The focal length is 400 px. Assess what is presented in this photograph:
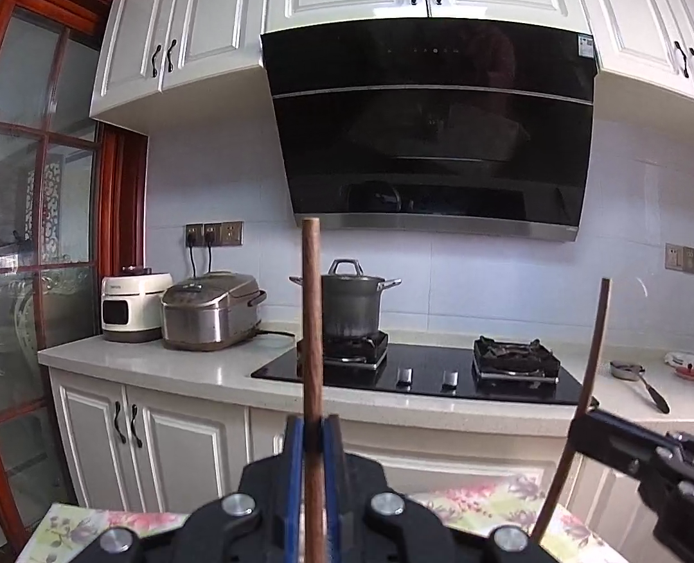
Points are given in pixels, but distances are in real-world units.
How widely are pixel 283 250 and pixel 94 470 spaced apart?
1.012m

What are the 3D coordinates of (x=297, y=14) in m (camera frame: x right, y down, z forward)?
(-0.123, -0.790, 0.963)

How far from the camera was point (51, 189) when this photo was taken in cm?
116.5

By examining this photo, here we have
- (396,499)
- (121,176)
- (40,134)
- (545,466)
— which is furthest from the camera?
(121,176)

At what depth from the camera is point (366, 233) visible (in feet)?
4.369

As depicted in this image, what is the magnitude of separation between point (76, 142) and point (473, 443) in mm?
1699

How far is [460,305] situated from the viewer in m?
1.277

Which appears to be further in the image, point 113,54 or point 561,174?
point 113,54

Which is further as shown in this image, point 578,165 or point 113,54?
point 113,54

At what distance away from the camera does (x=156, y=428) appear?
896 millimetres

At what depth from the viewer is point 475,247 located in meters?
1.255

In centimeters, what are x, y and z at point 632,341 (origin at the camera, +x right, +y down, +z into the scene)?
(103.0, 17.5, 113.9)

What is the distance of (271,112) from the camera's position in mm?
1365

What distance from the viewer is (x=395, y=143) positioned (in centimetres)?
107.6

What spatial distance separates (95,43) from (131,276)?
1093mm

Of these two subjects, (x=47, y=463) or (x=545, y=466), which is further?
(x=47, y=463)

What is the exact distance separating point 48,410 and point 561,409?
5.483 ft

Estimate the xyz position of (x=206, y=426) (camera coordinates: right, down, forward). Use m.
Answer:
(-0.333, 0.342, 0.855)

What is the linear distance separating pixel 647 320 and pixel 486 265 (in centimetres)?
65.9

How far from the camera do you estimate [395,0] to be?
896mm

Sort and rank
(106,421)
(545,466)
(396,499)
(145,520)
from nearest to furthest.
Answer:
(396,499), (145,520), (545,466), (106,421)

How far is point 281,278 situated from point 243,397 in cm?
65.7

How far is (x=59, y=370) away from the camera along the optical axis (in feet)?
3.194
